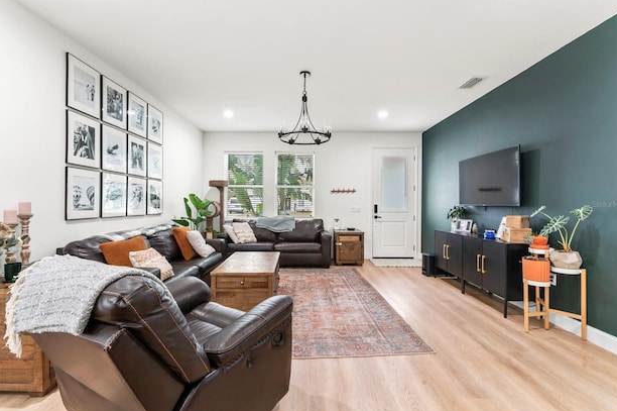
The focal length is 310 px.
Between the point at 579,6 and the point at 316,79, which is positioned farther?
the point at 316,79

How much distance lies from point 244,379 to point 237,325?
0.23 metres

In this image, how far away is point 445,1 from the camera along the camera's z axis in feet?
7.44

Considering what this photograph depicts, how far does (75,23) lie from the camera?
2.57 meters

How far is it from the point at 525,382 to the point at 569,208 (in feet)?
5.75

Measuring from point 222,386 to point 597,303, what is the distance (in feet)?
10.3

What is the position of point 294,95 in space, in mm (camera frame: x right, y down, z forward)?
(-191, -1523, 4248)

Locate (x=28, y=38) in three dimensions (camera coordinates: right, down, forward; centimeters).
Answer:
(-219, -130, 237)

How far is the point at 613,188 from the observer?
252cm

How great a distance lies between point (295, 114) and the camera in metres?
5.15

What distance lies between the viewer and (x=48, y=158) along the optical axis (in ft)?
8.49

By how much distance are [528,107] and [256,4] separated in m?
3.09

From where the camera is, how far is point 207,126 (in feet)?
19.8

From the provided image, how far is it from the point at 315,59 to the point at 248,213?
398 cm

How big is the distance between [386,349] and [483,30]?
2.80 metres

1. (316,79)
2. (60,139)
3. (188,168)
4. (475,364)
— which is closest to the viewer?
(475,364)

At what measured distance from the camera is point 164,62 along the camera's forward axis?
129 inches

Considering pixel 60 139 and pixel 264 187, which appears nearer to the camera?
pixel 60 139

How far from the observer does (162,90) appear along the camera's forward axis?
4.11 meters

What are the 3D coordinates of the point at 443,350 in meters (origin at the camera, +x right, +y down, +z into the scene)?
(1.07, 1.16, 2.47)

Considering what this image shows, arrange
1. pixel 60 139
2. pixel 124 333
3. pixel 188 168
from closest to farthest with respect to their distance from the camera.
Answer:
1. pixel 124 333
2. pixel 60 139
3. pixel 188 168

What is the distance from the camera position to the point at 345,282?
4.60m
